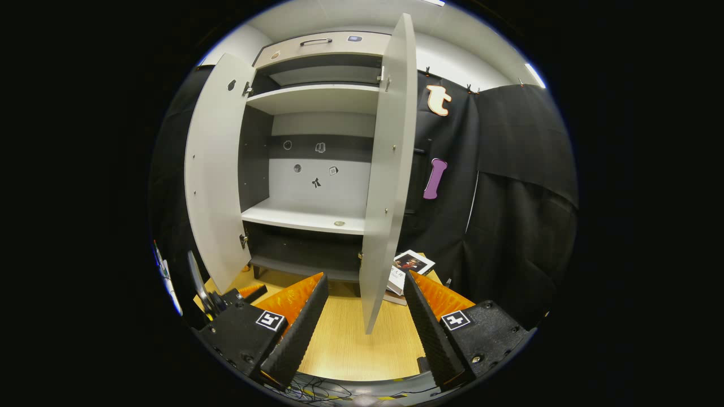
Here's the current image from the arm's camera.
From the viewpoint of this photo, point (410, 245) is 1.154m away.
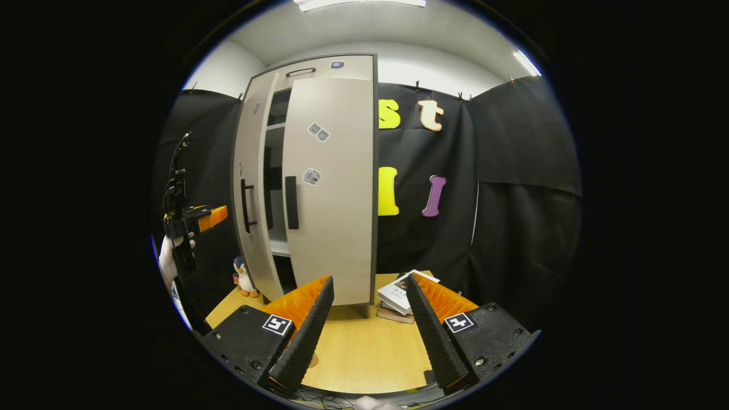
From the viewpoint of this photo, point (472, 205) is 0.994m away.
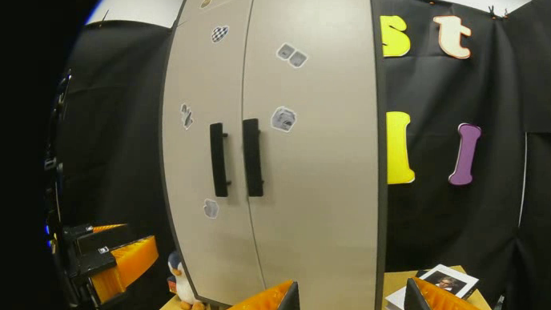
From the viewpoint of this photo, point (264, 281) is 0.458m away.
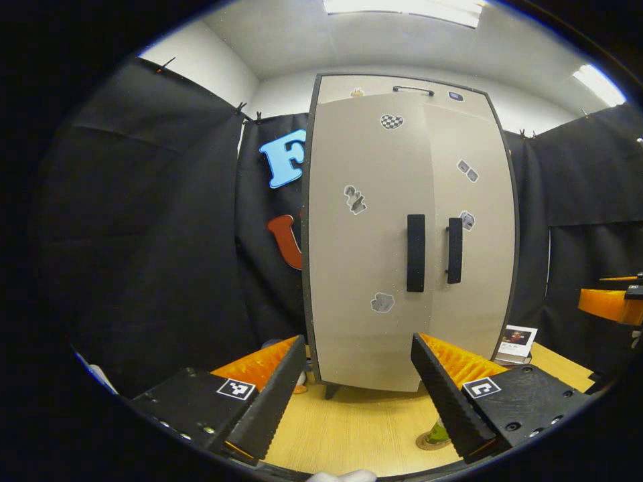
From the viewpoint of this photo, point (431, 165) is 0.342m away.
